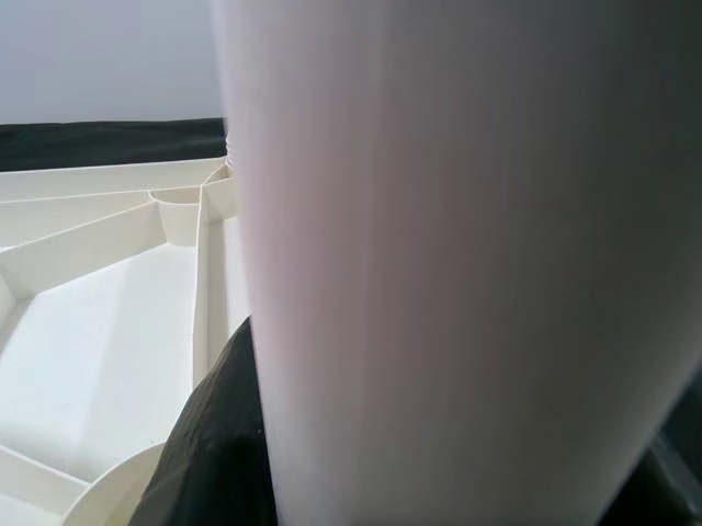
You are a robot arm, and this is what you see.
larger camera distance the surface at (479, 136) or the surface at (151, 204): the surface at (151, 204)
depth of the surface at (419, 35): 4.1 cm
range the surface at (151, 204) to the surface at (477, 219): 36.7 cm
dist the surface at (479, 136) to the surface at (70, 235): 35.6 cm
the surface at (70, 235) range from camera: 32.4 cm
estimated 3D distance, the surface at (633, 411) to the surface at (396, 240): 4.1 cm
